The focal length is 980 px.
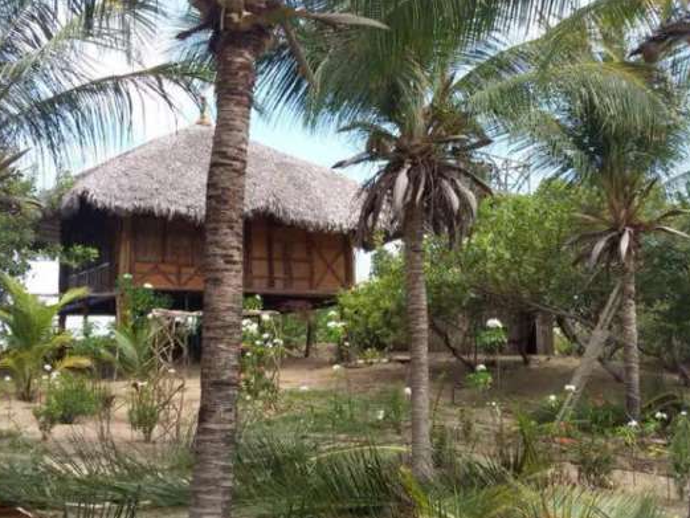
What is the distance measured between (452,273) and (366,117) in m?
6.67

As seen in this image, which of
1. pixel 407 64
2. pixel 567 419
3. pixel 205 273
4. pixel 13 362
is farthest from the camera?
pixel 13 362

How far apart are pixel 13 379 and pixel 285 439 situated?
9856 millimetres

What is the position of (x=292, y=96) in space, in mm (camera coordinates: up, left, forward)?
(1413, 457, 8587)

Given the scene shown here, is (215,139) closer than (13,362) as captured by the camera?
Yes

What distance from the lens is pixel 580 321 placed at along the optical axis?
15.5 metres

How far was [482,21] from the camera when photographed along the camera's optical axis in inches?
280

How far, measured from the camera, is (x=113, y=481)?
19.1ft

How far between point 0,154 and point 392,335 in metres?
8.81

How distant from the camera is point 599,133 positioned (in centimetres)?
1287

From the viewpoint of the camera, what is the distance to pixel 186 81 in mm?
8444

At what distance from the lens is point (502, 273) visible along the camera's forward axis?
14983mm

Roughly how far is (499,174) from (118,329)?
5.97m

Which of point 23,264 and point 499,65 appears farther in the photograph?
point 23,264

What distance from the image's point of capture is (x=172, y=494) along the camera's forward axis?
617cm

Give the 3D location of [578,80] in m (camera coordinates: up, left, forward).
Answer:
(1.57, -2.05, 8.56)

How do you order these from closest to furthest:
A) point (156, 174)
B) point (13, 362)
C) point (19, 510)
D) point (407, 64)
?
point (19, 510) → point (407, 64) → point (13, 362) → point (156, 174)

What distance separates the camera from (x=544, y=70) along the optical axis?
8054 millimetres

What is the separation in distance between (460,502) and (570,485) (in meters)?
1.16

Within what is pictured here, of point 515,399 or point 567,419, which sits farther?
point 515,399

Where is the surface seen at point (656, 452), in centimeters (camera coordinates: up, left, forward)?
(-206, -331, 1029)

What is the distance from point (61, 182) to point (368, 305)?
22.3 feet

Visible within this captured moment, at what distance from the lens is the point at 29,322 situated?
47.6 ft
